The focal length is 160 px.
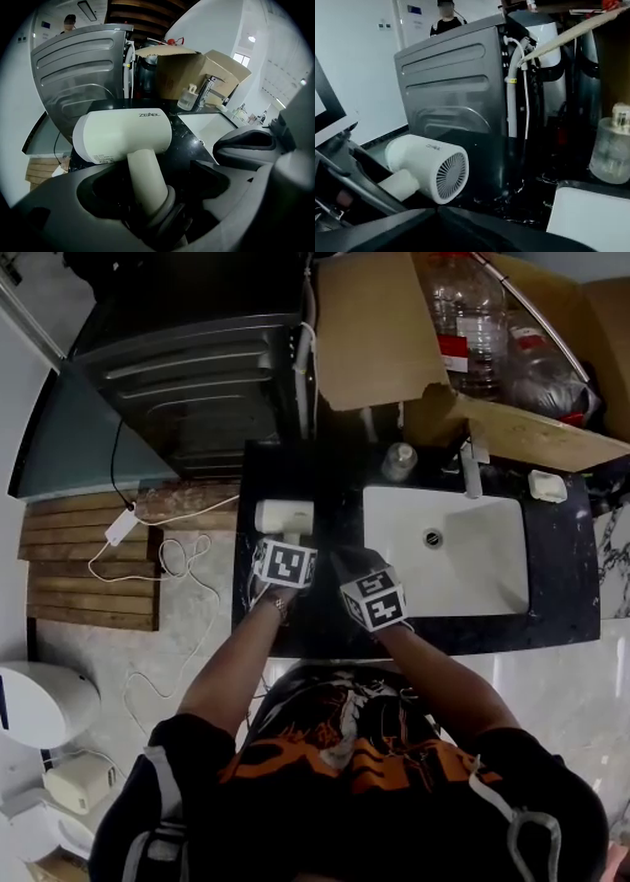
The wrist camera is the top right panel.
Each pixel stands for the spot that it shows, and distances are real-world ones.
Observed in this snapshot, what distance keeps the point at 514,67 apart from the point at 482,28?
5.64 inches

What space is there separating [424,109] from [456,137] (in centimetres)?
33.4

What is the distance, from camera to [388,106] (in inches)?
76.11

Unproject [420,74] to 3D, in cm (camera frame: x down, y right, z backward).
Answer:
(-21.1, -20.7, -59.9)

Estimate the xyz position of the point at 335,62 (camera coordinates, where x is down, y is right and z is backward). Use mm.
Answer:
(-738, -1482, -1274)

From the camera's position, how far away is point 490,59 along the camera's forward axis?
44.2cm

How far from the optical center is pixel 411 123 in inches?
29.51

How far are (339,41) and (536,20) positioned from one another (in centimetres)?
195.1

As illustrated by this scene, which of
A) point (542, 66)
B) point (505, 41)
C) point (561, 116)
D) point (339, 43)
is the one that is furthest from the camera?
point (339, 43)

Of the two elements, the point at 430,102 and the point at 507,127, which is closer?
the point at 507,127

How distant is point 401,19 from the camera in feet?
6.168

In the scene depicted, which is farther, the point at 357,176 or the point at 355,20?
the point at 355,20

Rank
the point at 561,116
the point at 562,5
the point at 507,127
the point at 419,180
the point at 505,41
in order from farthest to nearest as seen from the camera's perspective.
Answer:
the point at 562,5, the point at 561,116, the point at 507,127, the point at 505,41, the point at 419,180

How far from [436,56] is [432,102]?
17.8 centimetres

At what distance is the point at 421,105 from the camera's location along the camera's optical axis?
0.660 meters

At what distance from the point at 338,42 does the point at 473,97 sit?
1.861 meters

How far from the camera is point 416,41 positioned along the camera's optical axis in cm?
215.0

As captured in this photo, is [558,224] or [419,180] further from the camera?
[558,224]

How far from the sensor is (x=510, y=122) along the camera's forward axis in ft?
1.621

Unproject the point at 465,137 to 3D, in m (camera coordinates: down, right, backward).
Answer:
(0.028, -0.017, -0.385)

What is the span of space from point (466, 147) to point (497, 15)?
357 millimetres

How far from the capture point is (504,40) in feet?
1.427

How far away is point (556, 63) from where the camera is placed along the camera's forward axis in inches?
41.39
